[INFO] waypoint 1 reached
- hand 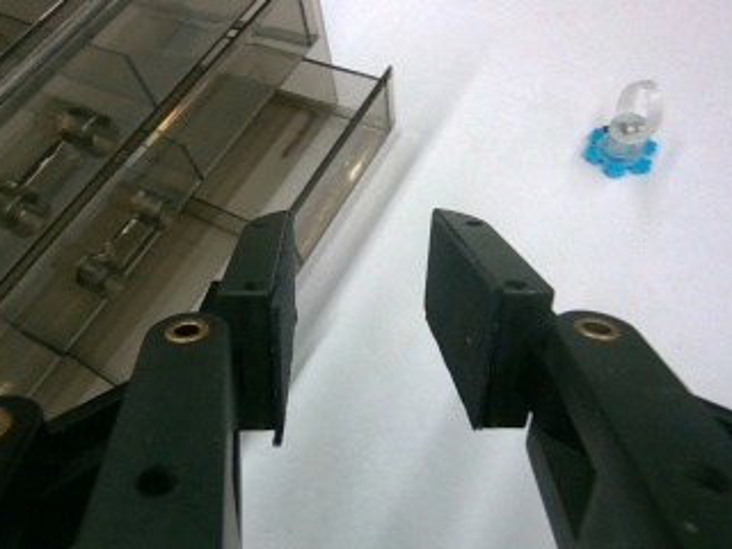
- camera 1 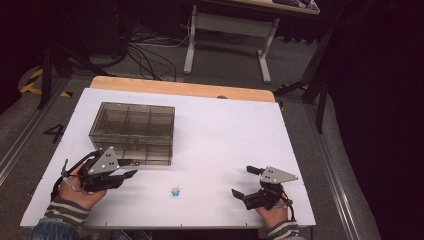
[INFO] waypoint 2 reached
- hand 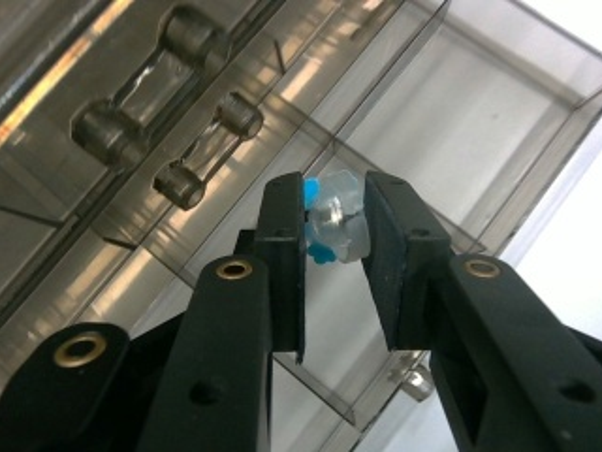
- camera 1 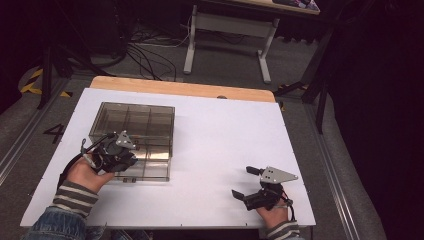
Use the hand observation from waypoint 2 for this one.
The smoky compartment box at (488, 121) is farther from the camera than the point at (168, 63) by 0.081 meters.
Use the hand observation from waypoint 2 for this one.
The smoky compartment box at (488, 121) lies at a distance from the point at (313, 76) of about 0.073 meters.
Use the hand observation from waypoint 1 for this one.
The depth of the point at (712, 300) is 0.170 meters.
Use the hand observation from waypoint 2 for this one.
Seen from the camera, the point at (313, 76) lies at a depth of 0.170 meters.
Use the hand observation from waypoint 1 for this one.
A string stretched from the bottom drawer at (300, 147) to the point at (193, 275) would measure 0.074 meters.
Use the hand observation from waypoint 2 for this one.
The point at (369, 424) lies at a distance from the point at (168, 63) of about 0.130 meters.
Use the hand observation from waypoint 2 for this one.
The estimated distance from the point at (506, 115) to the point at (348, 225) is 0.104 meters.
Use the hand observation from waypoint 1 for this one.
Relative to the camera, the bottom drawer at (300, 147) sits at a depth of 0.219 meters.
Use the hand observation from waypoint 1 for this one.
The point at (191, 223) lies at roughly 0.203 meters from the camera.
